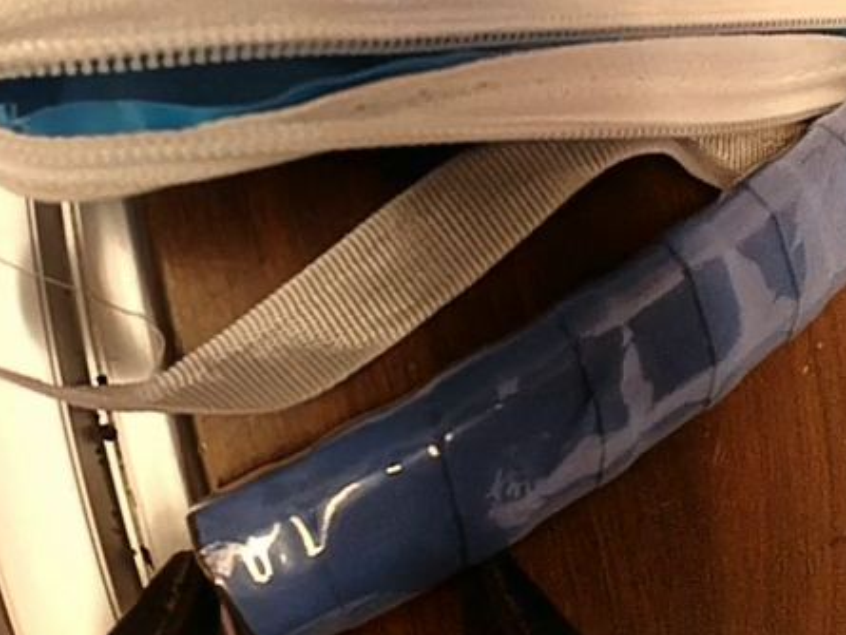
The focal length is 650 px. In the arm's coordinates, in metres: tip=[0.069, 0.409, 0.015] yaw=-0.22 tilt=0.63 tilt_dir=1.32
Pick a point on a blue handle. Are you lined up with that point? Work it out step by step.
Blue handle: pixel (430, 485)
Going straight down, the gripper lands at: (339, 581)
Error right in the picture ≈ 0.011 m
Error up in the picture ≈ 0.019 m
Picture right, in the arm's axes = (cos(yaw), sin(yaw)) = (cos(-0.22), sin(-0.22)) = (0.976, -0.218)
Picture up, in the arm's axes = (-sin(yaw), cos(yaw)) = (0.218, 0.976)
Move = error right × picture right + error up × picture up = 0.011 × (0.976, -0.218) + 0.019 × (0.218, 0.976) = (0.015, 0.016) m
New position = tip + move = (0.069, 0.409) + (0.015, 0.016) = (0.084, 0.425) m
Distance to move = √(0.015² + 0.016²) = 0.022 m
Lined up (within 0.02 m)? 0.022 ≥ 0.02, so no
